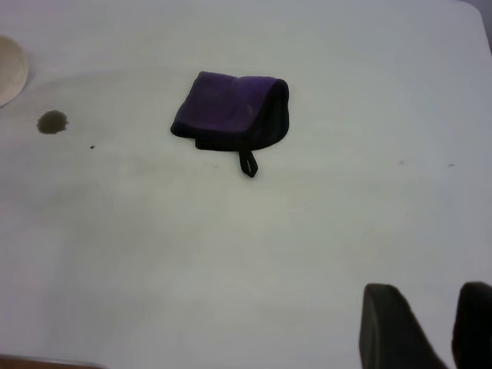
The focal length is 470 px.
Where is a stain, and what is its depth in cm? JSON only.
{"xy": [52, 121], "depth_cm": 58.4}
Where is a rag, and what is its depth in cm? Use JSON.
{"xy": [231, 114], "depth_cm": 57.9}
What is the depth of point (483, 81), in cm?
61.2
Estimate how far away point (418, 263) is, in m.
0.49
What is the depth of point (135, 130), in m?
0.58
